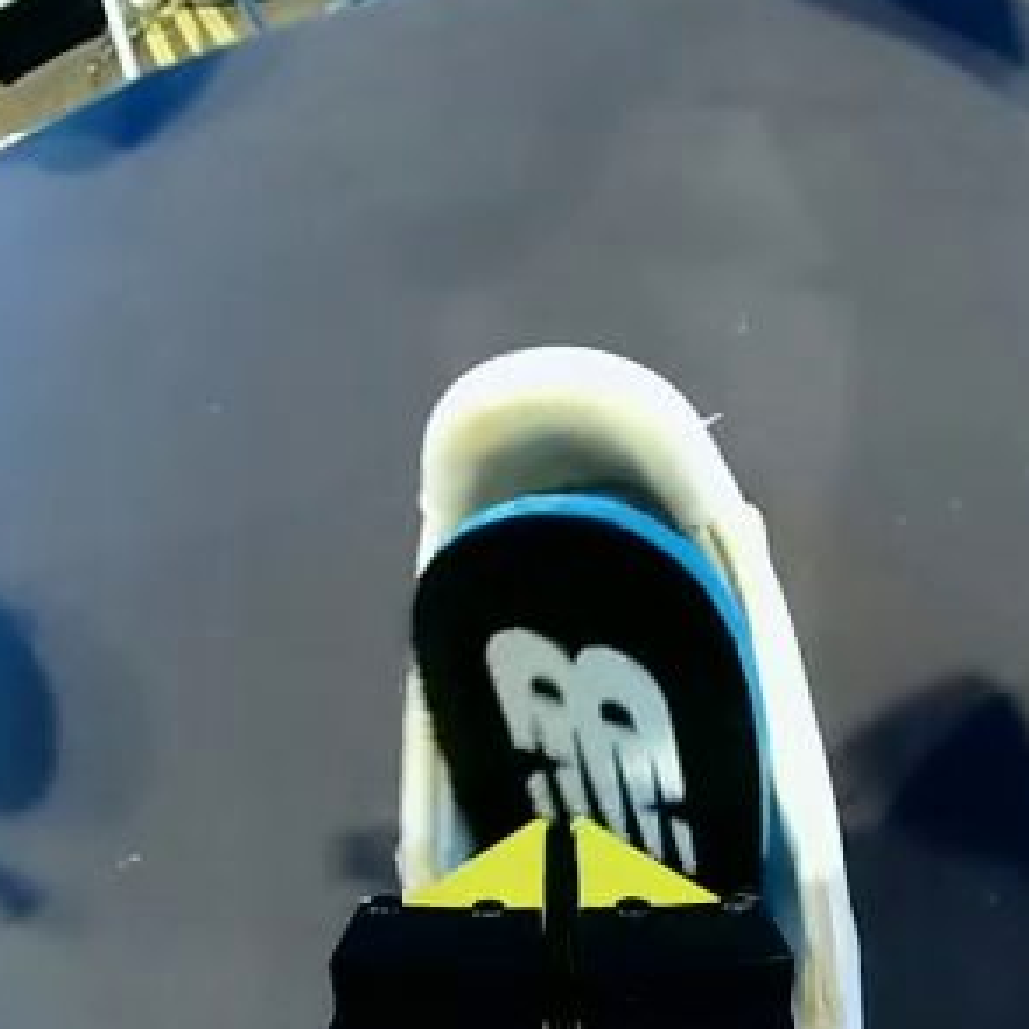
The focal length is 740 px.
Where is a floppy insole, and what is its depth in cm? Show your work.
Pixel: (582, 649)
Opposite edges: (425, 693), (754, 693)
Apparent size = 754 - 425 = 329 px
Real size: about 5.6 cm
Depth = focal length * real size / apparent size = 740 * 5.6 / 329 = 12.6 cm
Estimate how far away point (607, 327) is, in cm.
24.1
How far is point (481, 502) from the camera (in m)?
0.122
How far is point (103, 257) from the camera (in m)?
0.280
